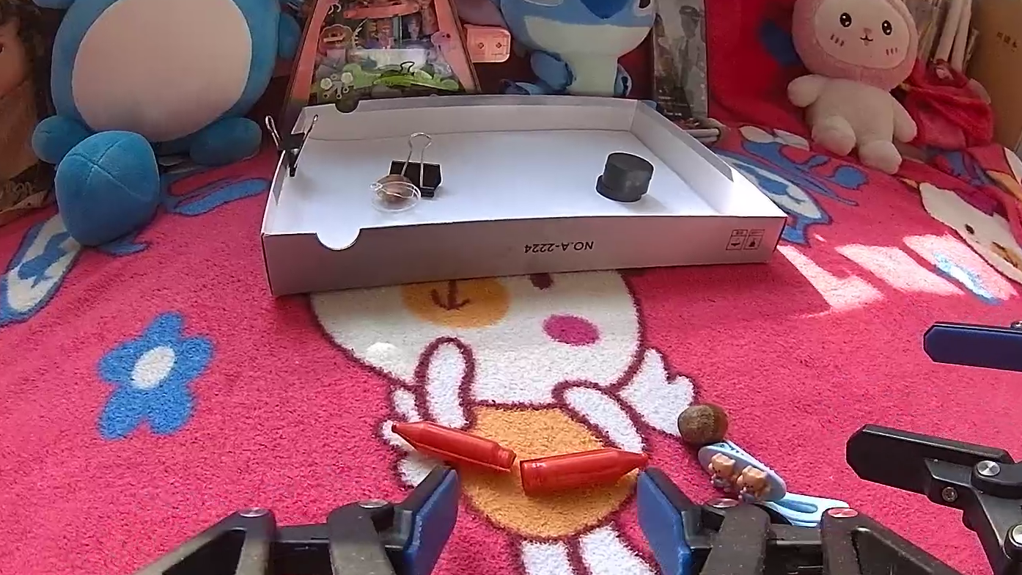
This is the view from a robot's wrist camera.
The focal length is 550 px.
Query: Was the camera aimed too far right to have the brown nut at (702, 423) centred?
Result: no
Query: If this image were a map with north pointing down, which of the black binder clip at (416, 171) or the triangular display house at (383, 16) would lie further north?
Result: the black binder clip
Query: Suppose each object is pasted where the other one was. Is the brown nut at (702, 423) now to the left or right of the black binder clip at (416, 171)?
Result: left
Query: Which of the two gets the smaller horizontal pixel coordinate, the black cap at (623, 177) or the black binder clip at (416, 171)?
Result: the black binder clip
